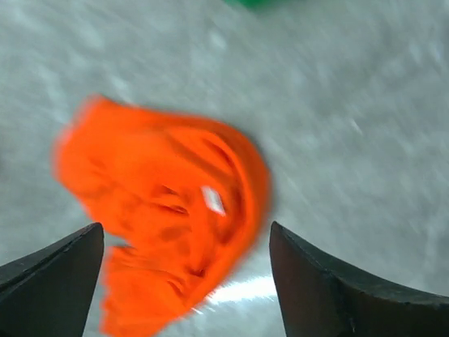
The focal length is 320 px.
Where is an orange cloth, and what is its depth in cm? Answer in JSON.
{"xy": [142, 168], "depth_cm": 36.5}
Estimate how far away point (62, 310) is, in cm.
10.5
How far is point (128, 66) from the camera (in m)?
0.437
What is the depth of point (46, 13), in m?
0.503
